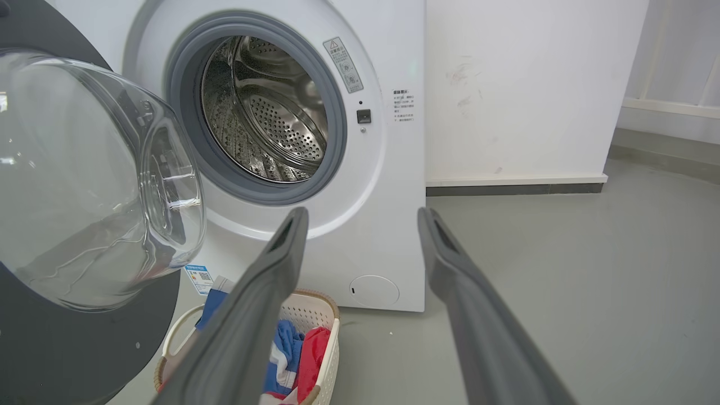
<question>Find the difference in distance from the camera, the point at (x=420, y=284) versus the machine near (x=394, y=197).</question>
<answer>The point at (x=420, y=284) sits 10 cm further back.</answer>
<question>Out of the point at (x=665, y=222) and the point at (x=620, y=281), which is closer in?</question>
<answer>Closer: the point at (x=620, y=281)</answer>
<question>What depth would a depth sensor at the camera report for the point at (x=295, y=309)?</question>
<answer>The camera is 61 cm from the point at (x=295, y=309).</answer>
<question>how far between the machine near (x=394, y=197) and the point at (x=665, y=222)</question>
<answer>97 cm</answer>
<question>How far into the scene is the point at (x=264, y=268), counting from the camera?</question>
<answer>Around 8 cm.</answer>
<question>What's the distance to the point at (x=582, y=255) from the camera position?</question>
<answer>76 cm from the camera.</answer>
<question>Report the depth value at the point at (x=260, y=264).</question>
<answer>It's roughly 9 cm from the lens.</answer>
